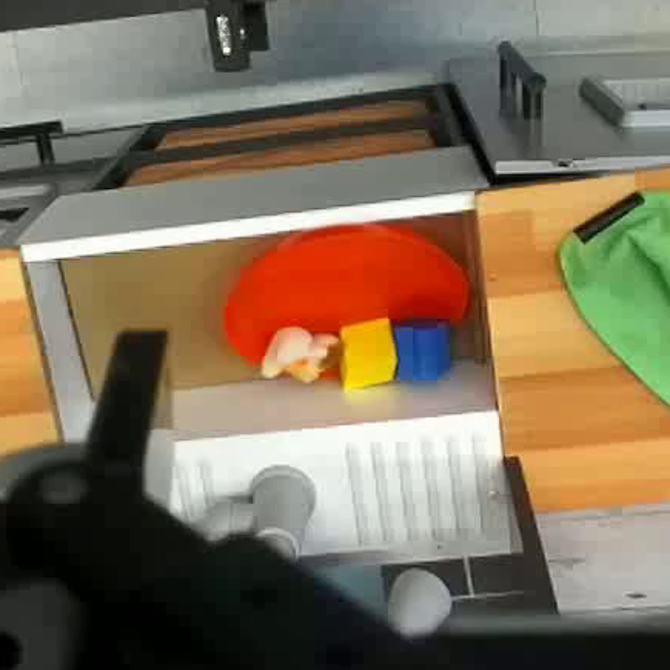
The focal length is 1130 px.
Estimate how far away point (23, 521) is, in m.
0.112
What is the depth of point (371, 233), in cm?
85.0
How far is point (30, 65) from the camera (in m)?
1.423
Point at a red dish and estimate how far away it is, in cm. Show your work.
Location: (355, 273)
Endpoints: (225, 309), (455, 262)
Size in the image = sqrt((455 - 225)**2 + (309 - 262)**2) = 235 px
True size ~ 18.2 cm
Depth = focal length * true size / size in the image = 1130 * 18.2 / 235 = 87.5 cm
